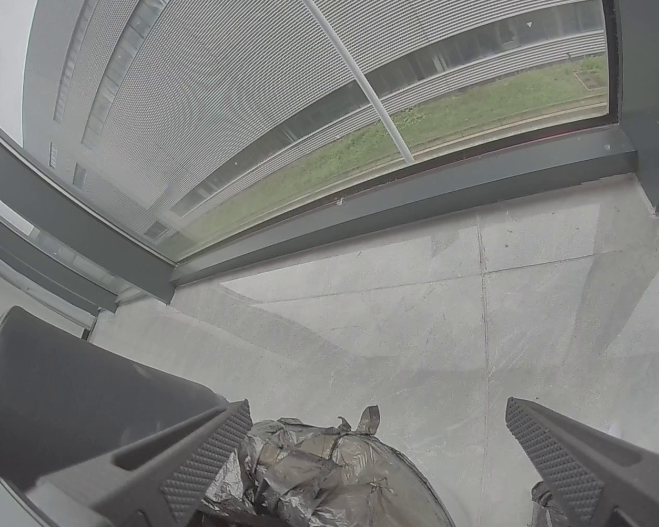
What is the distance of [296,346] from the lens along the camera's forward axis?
481mm

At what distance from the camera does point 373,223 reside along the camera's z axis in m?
0.47

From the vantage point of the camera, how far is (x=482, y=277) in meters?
0.32

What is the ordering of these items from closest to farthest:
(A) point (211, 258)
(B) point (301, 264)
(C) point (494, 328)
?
(C) point (494, 328) → (B) point (301, 264) → (A) point (211, 258)

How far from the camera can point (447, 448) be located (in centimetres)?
25.5

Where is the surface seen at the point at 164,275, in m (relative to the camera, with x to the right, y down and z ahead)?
(-0.665, 0.043, 1.026)

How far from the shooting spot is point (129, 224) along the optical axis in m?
0.85

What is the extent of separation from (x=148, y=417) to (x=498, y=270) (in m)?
0.54

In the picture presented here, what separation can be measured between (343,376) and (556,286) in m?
0.32

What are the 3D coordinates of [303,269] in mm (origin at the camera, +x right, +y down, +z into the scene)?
(-54, 13, 570)

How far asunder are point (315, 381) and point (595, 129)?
1.867 ft

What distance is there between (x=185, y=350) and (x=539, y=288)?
875 millimetres

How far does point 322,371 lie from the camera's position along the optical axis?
420 millimetres

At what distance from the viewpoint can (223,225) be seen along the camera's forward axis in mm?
736

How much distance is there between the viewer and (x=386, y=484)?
11.3cm

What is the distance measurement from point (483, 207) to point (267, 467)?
410mm

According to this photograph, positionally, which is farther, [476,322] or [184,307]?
[184,307]

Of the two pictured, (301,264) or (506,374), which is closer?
(506,374)

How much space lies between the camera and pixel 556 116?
10.65 inches

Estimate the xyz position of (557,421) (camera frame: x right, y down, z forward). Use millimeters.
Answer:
(65, 47, 55)

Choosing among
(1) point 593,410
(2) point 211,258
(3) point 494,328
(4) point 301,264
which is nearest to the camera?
(1) point 593,410

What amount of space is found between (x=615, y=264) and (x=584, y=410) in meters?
0.18

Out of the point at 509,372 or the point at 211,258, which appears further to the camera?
the point at 211,258
